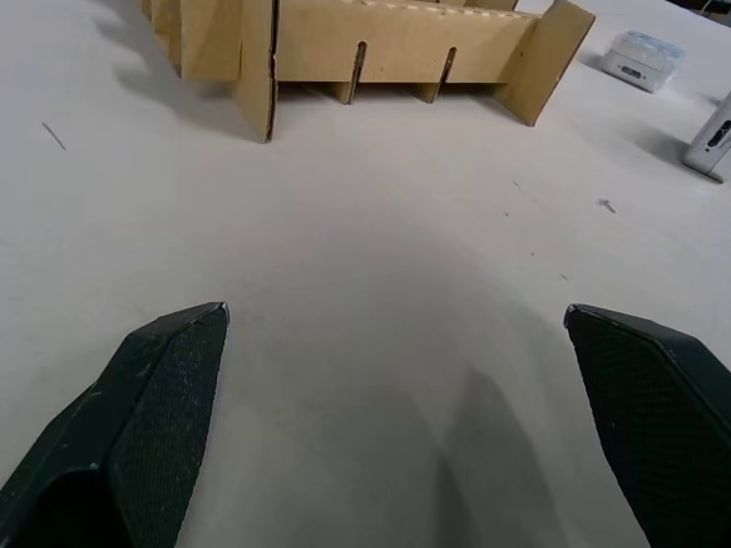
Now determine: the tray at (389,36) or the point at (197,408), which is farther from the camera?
The tray at (389,36).
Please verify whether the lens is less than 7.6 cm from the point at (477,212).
Nope.
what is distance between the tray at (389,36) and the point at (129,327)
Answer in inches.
6.0 in.
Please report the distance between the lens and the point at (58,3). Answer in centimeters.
20.6 cm.
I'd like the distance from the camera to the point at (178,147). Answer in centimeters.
14.9 cm.
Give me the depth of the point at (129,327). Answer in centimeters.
9.9 cm.
